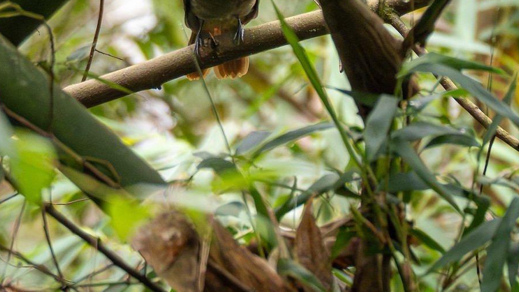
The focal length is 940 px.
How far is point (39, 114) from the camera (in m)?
0.958
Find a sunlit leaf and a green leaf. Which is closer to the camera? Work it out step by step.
Sunlit leaf: pixel (33, 164), depth ~ 79.9 cm
Green leaf: pixel (466, 84), depth ~ 93.9 cm
Depths: 79.9 < 93.9
Answer: sunlit leaf
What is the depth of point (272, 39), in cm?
124.0
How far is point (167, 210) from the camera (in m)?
0.893
